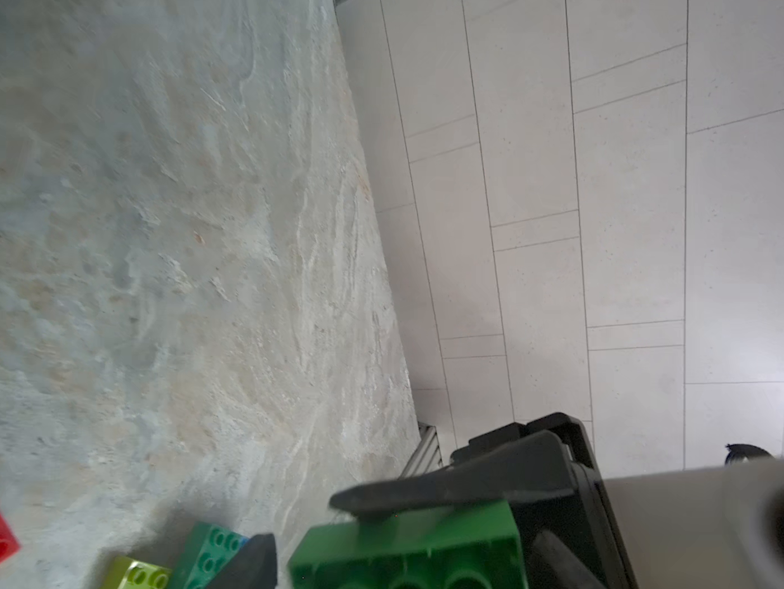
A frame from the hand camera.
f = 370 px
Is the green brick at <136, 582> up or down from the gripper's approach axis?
Shift down.
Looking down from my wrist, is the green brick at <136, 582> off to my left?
Yes.
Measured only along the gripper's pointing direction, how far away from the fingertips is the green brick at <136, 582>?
The green brick at <136, 582>: 0.088 m.
